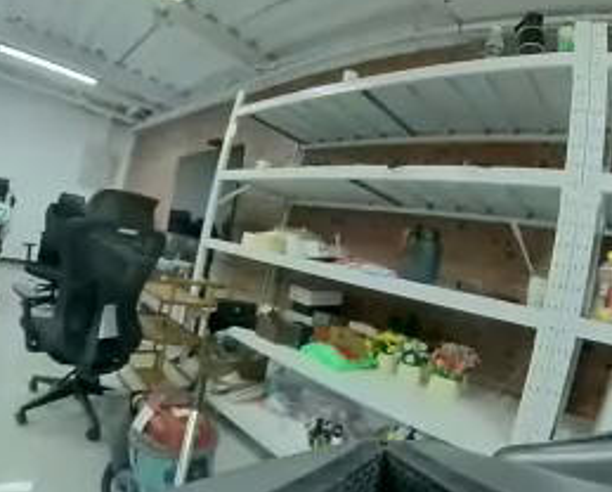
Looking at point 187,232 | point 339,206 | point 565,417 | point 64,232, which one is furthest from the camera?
point 187,232

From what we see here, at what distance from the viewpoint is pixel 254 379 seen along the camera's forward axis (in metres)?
2.065

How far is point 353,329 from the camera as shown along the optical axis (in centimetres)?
182.6

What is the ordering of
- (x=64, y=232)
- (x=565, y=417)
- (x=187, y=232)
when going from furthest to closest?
(x=187, y=232) → (x=64, y=232) → (x=565, y=417)

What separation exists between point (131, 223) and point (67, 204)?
2.796m

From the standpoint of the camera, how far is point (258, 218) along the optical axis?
2.915 m

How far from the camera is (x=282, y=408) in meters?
1.677

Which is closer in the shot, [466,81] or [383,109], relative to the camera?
[466,81]

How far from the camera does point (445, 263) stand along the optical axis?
167.3 centimetres

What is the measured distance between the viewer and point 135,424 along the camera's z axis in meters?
1.068

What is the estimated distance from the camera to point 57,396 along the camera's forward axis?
1527mm

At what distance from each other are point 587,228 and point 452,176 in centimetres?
44.1

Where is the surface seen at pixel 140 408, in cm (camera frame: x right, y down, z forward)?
(-58.7, 54.3, 113.6)

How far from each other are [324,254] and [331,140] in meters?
1.023

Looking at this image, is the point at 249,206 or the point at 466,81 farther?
the point at 249,206

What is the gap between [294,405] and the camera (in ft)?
5.734

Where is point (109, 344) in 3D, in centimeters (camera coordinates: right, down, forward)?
(-90.9, 43.0, 154.0)

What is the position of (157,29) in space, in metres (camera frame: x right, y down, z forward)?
(-1.532, -2.134, 3.255)

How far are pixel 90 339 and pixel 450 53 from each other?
2.390 meters

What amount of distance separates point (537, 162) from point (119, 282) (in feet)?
6.505

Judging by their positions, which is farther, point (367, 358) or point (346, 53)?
point (346, 53)

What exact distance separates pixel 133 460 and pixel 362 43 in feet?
8.315

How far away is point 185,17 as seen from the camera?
9.003 ft
